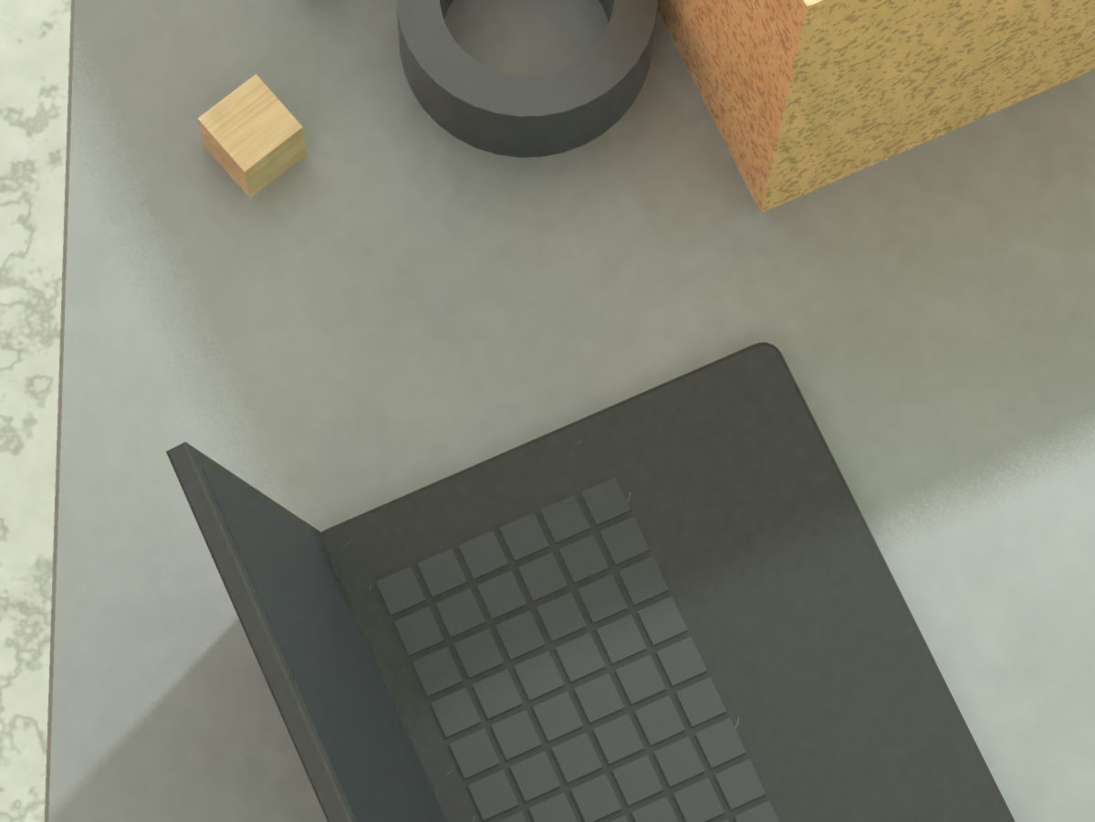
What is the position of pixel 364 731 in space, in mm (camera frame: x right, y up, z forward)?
(-70, -123, 1208)

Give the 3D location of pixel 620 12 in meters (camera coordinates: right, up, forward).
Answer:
(0.032, 0.173, 1.365)

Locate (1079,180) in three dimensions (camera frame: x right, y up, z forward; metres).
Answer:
(0.236, 0.102, 1.397)

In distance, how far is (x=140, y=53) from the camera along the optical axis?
1408mm

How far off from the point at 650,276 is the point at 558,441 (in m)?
0.090

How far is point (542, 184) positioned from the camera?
4.569ft

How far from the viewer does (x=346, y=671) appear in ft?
4.040

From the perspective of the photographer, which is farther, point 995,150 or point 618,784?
point 995,150

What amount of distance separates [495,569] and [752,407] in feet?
0.432

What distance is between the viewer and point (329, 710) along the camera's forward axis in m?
1.161

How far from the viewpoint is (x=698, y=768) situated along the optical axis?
4.280 ft

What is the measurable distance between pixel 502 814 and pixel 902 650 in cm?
18.2

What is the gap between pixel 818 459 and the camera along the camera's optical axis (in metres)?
1.345

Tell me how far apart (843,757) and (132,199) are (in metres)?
0.395

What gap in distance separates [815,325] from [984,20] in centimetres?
16.4

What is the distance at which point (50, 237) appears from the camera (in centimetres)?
225.0

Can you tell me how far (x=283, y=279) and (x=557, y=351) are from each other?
0.125m

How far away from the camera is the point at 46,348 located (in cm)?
222.6

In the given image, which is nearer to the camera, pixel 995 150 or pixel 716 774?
pixel 716 774

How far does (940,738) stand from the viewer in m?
1.311
